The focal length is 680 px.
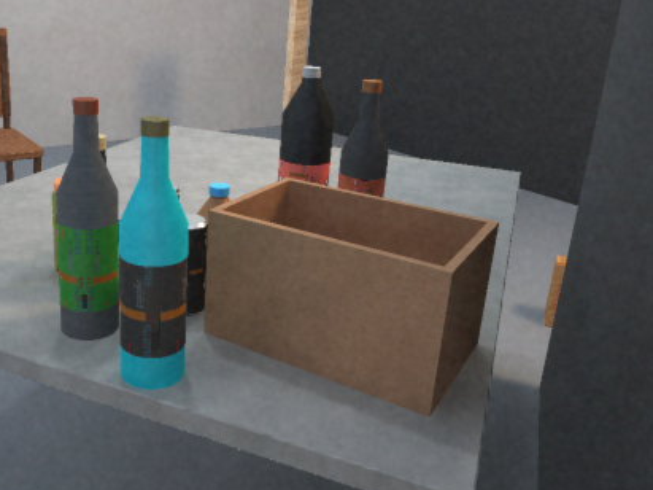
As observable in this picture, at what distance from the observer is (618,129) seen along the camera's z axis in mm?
1348

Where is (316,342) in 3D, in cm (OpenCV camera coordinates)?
(-1.3, 11.4, 81.3)

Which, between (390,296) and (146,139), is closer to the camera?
(146,139)

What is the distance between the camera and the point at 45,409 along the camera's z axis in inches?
65.16

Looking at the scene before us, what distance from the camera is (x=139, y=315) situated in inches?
28.39

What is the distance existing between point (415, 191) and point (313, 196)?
2.203ft

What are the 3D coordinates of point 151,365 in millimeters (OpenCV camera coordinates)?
(-194, 134, 743)

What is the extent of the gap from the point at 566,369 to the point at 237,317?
89.0 cm

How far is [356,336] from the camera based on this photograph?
78.6cm

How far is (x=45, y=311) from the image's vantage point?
89.1 cm

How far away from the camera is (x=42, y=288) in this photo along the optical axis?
0.95m

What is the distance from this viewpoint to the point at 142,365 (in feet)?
2.44

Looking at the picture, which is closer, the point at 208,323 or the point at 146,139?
the point at 146,139

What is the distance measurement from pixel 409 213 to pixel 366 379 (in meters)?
0.24

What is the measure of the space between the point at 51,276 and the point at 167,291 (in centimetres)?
37.2

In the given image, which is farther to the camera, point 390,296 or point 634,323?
point 634,323

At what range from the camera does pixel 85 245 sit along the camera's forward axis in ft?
2.58
